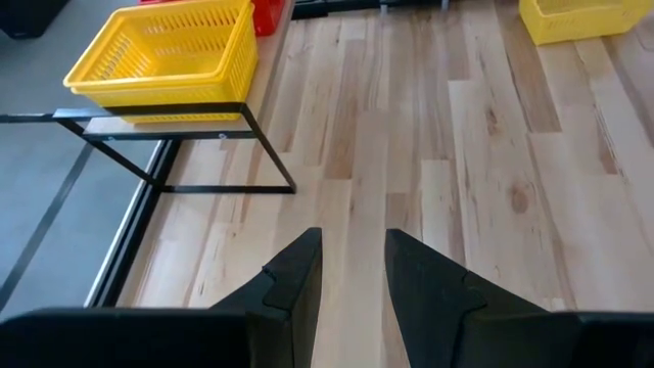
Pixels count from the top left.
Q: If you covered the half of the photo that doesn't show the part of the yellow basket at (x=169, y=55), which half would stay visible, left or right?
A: left
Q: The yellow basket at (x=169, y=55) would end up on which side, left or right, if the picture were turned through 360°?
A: left
